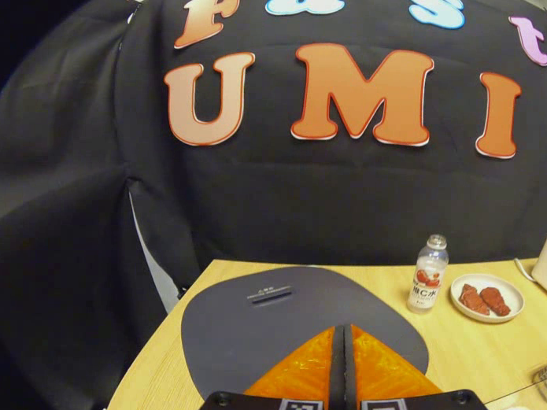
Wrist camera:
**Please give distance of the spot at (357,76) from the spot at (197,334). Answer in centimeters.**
64.2cm

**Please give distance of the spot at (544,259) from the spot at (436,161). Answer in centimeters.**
47.3cm

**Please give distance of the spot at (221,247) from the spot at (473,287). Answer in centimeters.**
76.3cm

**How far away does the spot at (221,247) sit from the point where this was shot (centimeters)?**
82.7cm

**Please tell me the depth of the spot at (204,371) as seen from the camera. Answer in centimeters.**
14.0cm

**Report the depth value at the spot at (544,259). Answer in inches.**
14.7in

